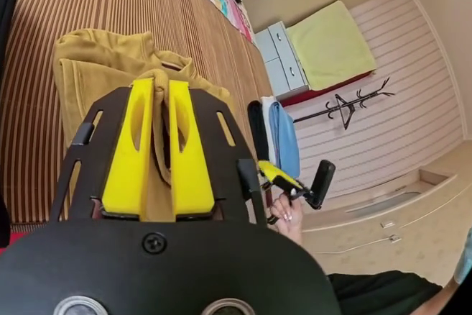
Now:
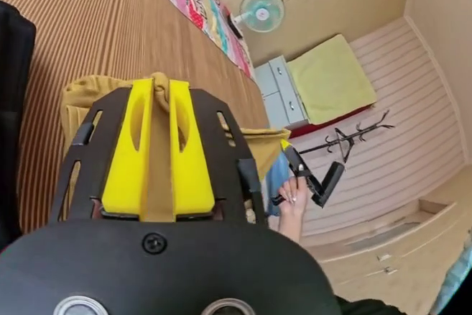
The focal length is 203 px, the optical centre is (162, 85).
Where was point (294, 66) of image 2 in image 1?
[294, 32]
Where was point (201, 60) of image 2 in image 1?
[202, 20]
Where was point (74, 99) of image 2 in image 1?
[68, 51]
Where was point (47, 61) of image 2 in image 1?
[36, 15]
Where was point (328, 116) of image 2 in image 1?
[329, 82]
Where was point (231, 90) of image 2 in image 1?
[234, 54]
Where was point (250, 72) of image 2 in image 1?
[251, 37]
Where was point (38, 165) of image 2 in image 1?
[29, 129]
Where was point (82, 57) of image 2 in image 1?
[76, 10]
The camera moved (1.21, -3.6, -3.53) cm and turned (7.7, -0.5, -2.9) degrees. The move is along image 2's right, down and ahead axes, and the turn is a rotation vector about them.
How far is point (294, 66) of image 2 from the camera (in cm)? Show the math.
In image 1: (294, 32)
Lens distortion: too large to triangulate
Depth ≈ 216.3 cm
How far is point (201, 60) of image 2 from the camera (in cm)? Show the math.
In image 1: (202, 20)
Lens distortion: small
With the camera's turn undone = (202, 20) rotated by (-7.7, 0.5, 2.9) degrees = (205, 51)
Disparity in y = 51 − 60 = -9 px, too small to triangulate
Depth ≈ 79.4 cm
